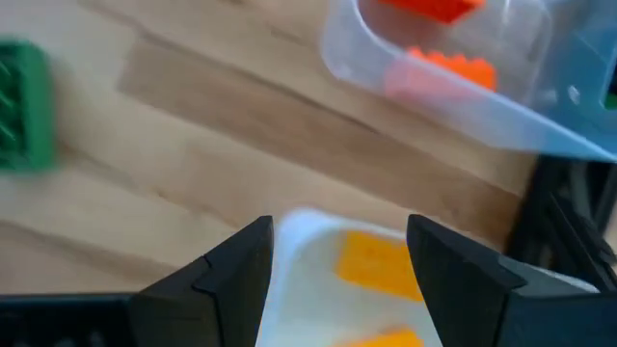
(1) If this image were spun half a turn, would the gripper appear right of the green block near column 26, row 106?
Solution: No.
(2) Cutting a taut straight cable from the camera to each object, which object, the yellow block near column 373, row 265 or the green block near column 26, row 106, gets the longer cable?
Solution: The yellow block.
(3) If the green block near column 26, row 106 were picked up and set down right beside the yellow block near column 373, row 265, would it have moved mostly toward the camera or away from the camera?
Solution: Away from the camera.
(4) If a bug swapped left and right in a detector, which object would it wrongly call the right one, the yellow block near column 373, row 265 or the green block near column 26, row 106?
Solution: The green block.
